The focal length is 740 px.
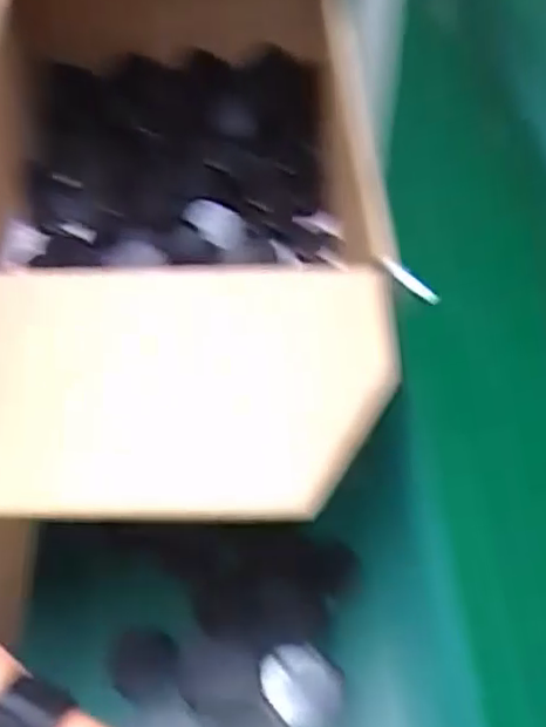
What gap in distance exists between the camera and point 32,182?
91.4 centimetres

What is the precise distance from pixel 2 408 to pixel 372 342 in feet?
1.101

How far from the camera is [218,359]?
2.074 ft

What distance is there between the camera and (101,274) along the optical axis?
1.767 feet

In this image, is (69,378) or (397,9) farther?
(397,9)

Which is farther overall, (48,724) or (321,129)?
(321,129)

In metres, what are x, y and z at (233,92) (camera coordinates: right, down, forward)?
(-0.049, -0.340, 0.919)

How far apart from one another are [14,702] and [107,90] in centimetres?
79.4

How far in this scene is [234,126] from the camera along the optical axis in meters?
0.895

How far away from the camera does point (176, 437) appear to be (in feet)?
2.311

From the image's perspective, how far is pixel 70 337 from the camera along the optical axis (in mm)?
602

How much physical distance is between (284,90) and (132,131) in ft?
0.659

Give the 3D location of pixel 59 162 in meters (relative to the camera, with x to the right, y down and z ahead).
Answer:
(-0.270, -0.254, 0.925)

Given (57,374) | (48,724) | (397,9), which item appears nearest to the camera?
(48,724)

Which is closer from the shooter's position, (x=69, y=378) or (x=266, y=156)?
(x=69, y=378)

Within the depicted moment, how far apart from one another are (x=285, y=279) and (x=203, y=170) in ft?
1.368

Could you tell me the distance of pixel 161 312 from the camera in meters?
0.581

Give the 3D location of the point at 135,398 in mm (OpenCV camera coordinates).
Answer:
(-124, 31, 667)

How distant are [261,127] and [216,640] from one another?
591 mm

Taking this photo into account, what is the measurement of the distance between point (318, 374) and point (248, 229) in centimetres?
27.8

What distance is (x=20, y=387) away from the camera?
0.651 metres

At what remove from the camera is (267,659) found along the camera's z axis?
0.561 meters

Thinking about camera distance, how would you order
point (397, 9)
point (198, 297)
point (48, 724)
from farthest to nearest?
1. point (397, 9)
2. point (198, 297)
3. point (48, 724)
